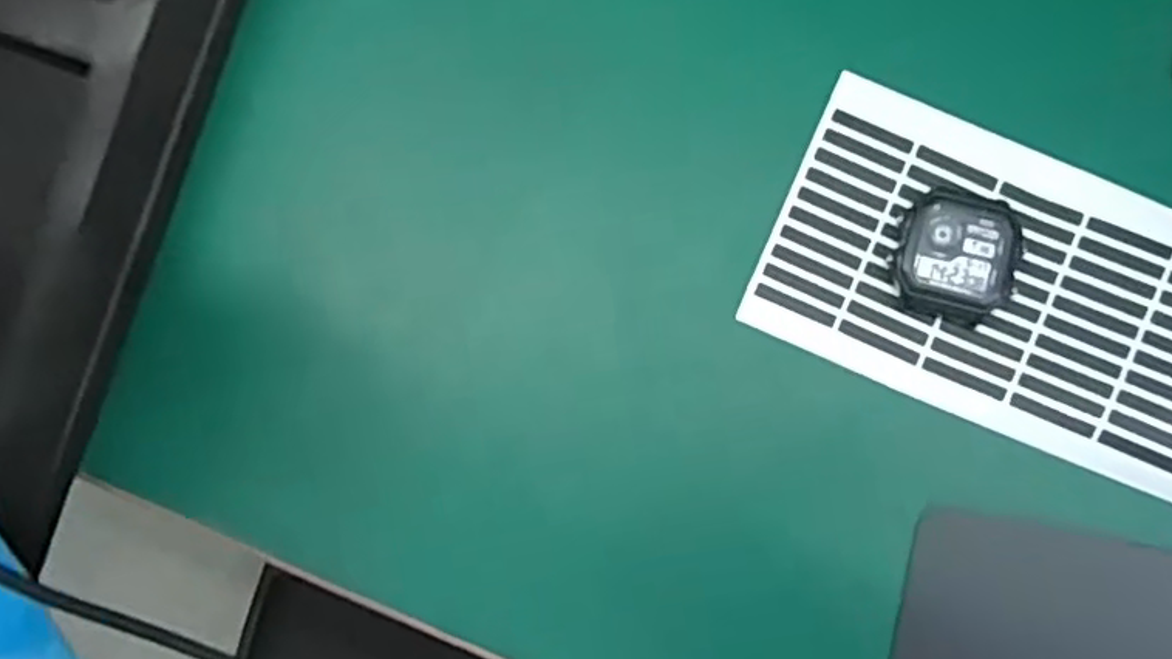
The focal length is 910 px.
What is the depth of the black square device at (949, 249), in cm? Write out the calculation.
Edges: (972, 194), (936, 318)
Actual size ~ 4.4 cm
Size in pixels = sqrt((972 - 936)**2 + (318 - 194)**2) = 129 px
Distance = focal length * actual size / size in pixels = 910 * 4.4 / 129 = 31.0 cm
